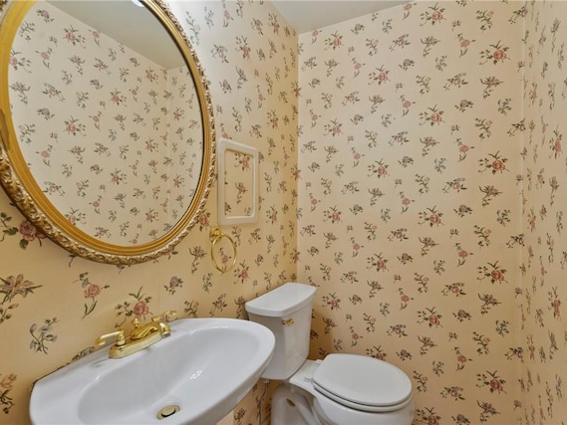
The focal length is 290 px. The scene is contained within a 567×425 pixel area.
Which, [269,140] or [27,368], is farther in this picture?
[269,140]

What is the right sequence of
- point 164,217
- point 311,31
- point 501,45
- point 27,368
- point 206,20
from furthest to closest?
point 311,31
point 501,45
point 206,20
point 164,217
point 27,368

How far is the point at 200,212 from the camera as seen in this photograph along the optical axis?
3.34 ft

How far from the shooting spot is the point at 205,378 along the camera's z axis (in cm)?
84

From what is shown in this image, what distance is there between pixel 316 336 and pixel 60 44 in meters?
1.66

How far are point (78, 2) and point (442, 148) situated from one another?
1.46 m

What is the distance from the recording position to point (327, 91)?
1652mm

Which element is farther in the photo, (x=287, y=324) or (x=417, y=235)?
(x=417, y=235)

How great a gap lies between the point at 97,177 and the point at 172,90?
1.25 feet

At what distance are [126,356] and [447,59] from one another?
176cm

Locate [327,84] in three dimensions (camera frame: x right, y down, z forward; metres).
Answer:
(0.26, -0.74, 1.65)

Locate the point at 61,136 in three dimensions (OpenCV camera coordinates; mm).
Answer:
(-513, -175, 678)

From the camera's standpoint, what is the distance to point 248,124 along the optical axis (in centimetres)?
131

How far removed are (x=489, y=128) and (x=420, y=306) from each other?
91cm

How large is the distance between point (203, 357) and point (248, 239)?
1.76ft

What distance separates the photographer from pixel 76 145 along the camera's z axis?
2.32 ft

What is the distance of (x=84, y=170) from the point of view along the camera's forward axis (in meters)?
0.72

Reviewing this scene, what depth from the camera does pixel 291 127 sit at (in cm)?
166

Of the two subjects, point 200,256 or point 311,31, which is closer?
point 200,256

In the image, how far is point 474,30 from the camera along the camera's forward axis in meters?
1.33

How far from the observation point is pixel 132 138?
2.74ft

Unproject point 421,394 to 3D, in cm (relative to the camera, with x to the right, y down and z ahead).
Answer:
(70, 93, 143)

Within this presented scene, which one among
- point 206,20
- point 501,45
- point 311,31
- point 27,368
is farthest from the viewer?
point 311,31
